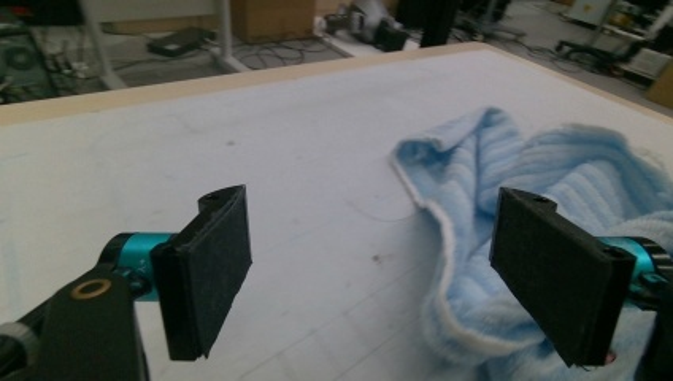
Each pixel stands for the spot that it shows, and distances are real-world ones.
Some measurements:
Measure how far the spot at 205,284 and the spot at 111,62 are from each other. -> 2.104 meters.
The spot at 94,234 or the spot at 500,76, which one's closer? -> The spot at 94,234.
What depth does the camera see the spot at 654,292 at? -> 0.061 meters.
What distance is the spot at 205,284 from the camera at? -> 0.072 meters.
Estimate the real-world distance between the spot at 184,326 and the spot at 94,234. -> 0.167 meters.
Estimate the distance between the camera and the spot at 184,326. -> 0.067 meters.
